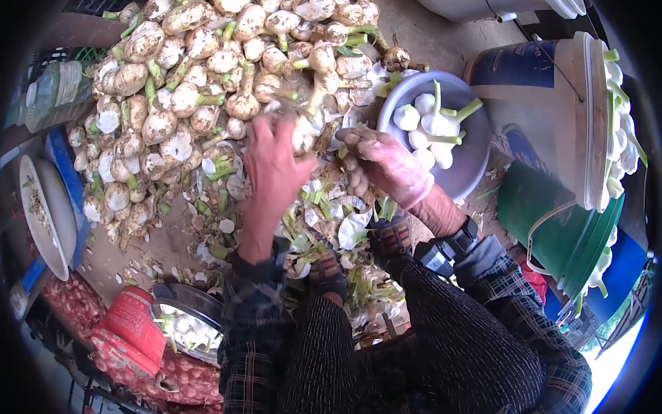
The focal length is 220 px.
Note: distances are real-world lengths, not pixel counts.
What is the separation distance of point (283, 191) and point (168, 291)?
1.406 ft

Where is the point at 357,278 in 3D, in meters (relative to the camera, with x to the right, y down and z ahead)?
(0.055, 0.149, 0.435)

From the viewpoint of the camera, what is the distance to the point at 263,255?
10.24 inches

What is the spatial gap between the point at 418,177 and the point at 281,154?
0.155 meters

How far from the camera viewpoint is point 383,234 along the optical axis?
416 mm

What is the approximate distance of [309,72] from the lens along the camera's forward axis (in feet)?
1.048

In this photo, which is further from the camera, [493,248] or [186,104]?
[493,248]

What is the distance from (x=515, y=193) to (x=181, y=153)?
0.739 meters

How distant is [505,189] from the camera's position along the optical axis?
0.468 m

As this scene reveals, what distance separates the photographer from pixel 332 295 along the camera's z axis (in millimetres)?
388

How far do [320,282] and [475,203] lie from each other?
1.419 feet

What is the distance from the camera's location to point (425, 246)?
0.862 feet

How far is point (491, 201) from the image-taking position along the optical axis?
0.492 m

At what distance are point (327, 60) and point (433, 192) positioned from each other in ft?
0.720

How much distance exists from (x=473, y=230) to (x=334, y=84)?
289 millimetres

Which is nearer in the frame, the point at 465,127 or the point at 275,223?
the point at 275,223

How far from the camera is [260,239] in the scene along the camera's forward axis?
253mm

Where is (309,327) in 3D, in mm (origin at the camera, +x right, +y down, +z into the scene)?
(-27, 150, 242)

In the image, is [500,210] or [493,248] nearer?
[493,248]

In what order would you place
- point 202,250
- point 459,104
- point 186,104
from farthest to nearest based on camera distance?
point 202,250 > point 459,104 > point 186,104

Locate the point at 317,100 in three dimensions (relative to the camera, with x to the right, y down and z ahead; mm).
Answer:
(-18, -140, 264)

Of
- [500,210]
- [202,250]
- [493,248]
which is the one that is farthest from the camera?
[500,210]

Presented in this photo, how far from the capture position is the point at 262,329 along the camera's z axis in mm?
258
